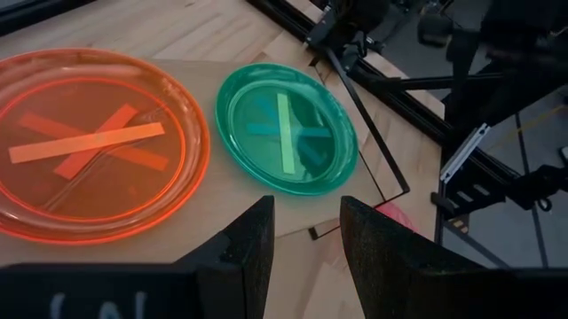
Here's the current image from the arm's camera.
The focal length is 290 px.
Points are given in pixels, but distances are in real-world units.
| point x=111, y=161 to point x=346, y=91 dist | 545 millimeters |
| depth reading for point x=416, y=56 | 2934 millimeters |
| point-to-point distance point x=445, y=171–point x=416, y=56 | 2708 millimeters |
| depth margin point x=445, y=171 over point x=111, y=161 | 456 millimeters |
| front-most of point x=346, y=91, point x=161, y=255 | Point x=161, y=255 |
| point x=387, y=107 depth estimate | 708 millimeters |
